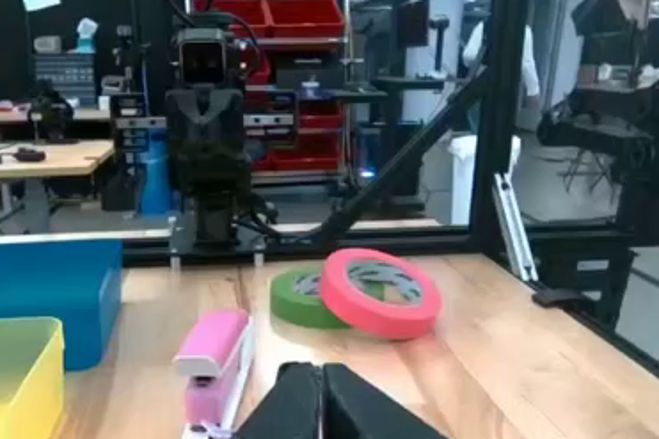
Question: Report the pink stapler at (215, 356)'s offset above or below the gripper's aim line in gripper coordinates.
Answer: 0.097 m down

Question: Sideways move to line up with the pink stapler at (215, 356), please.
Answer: 0.043 m left

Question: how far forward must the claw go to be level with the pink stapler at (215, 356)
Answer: 0.212 m

